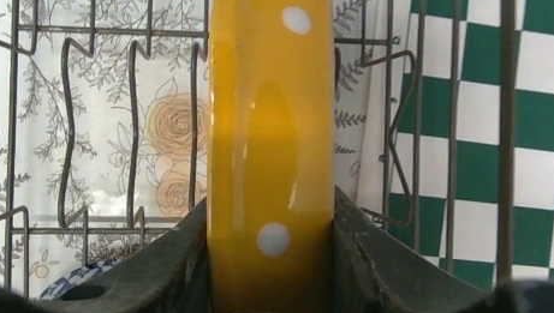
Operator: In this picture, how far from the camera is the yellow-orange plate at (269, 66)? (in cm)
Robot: 11.2
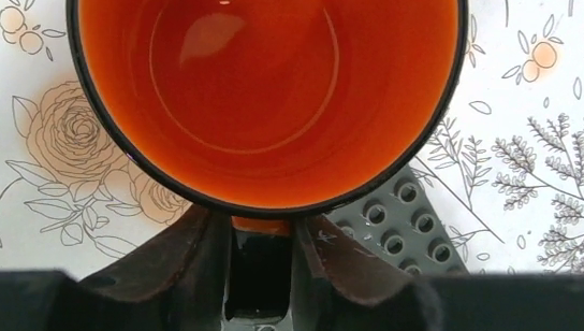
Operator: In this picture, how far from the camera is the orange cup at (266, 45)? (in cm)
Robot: 15.9
